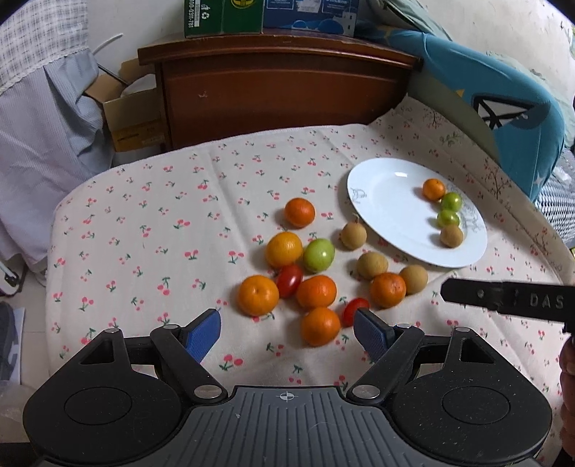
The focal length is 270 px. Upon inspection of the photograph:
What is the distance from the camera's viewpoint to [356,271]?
25.5 centimetres

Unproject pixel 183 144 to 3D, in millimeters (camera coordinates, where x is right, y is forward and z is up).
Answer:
(-183, 434, 158)

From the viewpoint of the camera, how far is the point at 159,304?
0.690 feet

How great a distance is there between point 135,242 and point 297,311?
182 mm

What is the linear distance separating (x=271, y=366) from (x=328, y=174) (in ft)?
0.857

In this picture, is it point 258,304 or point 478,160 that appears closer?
point 258,304

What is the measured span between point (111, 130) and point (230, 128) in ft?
0.931

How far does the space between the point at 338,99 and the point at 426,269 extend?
34.8 centimetres

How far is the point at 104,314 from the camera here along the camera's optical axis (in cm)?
19.3

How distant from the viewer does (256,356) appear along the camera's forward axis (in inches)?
7.47

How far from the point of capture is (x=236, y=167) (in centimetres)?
35.1

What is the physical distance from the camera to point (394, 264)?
26.2 centimetres

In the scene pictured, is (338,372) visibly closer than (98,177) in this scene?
Yes

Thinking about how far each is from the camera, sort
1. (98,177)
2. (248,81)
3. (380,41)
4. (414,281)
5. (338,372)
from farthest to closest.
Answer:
(380,41), (248,81), (98,177), (414,281), (338,372)

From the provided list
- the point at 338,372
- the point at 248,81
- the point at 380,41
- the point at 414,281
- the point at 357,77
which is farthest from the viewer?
the point at 380,41

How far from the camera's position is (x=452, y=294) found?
0.169m

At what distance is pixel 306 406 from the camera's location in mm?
54

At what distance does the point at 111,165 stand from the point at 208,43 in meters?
0.386

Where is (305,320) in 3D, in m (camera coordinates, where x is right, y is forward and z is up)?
(0.014, 0.193, -0.064)

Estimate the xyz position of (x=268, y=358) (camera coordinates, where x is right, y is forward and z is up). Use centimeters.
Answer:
(-1.5, 18.9, -9.4)

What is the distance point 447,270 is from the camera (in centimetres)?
25.9

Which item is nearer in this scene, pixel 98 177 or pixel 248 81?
pixel 98 177

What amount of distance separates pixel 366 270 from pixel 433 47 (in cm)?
45.2
